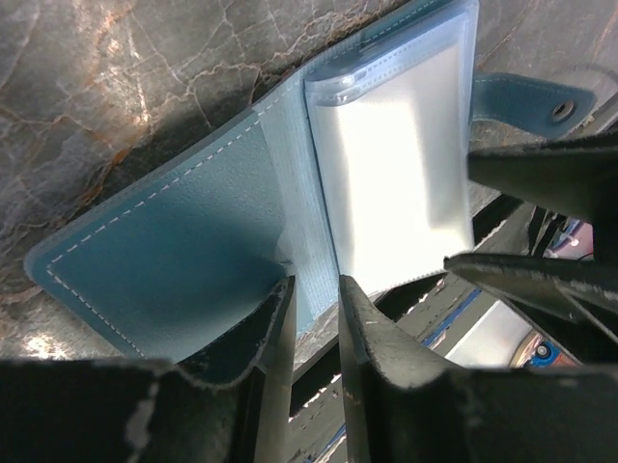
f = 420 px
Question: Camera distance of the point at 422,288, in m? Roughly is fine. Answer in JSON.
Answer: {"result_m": 0.25}

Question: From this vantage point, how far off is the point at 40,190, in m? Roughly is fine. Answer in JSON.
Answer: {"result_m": 0.08}

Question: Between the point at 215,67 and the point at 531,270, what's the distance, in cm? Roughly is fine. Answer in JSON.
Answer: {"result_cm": 11}

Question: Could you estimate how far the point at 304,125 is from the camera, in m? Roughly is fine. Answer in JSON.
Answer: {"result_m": 0.12}

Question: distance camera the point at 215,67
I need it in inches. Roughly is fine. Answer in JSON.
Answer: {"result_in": 4}

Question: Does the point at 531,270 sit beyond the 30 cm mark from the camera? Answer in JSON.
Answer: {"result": false}

